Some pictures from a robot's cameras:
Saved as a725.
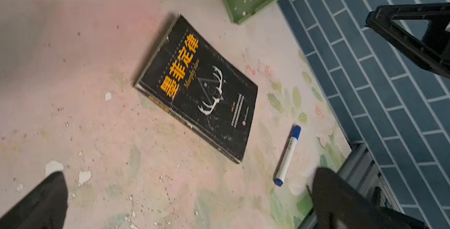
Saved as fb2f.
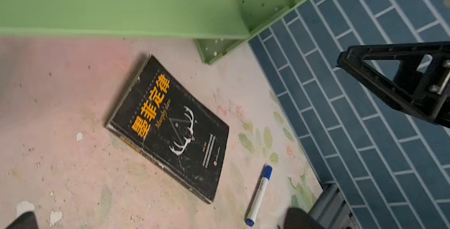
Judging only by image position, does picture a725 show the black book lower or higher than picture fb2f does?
higher

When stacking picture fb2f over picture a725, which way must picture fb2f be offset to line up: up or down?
up

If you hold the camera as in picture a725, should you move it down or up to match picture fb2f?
up

